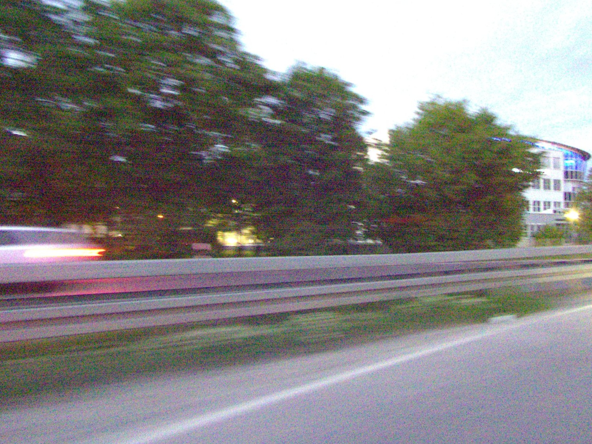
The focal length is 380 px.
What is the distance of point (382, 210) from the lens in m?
24.0

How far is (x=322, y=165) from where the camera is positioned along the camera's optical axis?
63.7ft

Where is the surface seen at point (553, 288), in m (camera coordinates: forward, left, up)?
(10.77, -7.25, -1.80)

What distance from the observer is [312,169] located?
18.9 meters

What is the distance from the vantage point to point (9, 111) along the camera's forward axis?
43.5 ft

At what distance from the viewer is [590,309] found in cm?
785

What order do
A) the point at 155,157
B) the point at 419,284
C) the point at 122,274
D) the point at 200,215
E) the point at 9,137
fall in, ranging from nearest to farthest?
the point at 122,274 < the point at 419,284 < the point at 9,137 < the point at 155,157 < the point at 200,215

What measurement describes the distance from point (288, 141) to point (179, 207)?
571 cm

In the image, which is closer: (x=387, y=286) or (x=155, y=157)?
(x=387, y=286)

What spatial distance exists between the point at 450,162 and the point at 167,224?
15908 mm

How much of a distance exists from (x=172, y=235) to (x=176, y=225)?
1.69ft

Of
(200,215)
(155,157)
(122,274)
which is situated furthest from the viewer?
(200,215)

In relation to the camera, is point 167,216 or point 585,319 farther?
point 167,216

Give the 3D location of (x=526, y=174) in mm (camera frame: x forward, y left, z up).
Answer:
(23001, -13750, 2741)

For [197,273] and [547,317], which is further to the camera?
[547,317]

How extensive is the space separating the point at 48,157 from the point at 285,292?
13.2 meters

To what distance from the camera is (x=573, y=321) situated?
6886 mm

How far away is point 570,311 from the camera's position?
764cm

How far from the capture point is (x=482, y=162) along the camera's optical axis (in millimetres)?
22925

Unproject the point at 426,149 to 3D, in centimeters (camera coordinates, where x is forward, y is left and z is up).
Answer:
(2282, -772, 415)

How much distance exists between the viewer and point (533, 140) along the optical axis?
24.3m

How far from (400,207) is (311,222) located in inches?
342

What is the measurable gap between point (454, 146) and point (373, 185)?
5.47 m
